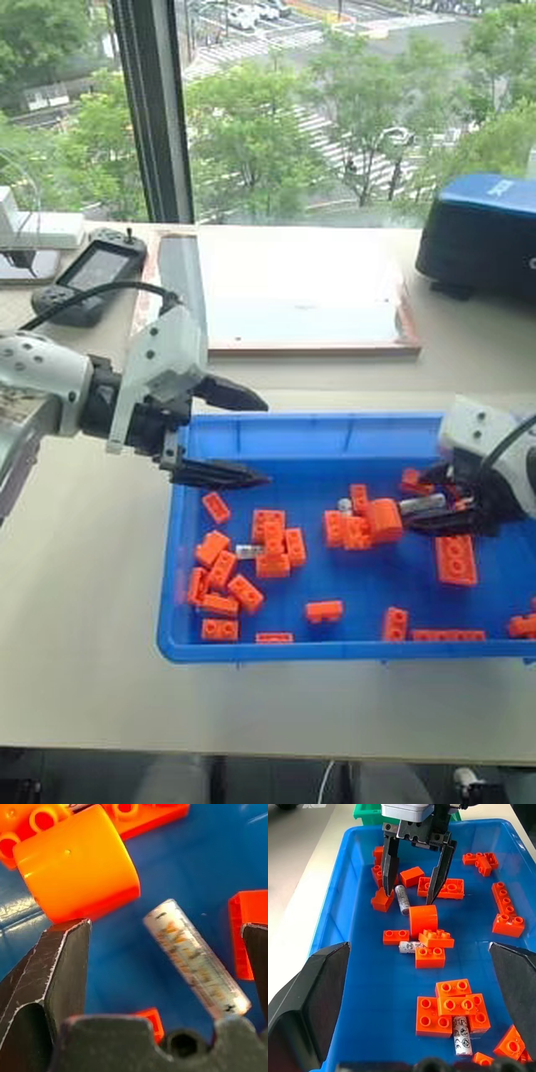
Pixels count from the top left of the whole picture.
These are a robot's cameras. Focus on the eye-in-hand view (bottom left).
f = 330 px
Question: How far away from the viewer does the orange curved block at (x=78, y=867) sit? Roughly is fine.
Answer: 10 cm

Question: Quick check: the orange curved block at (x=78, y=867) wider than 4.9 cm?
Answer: no

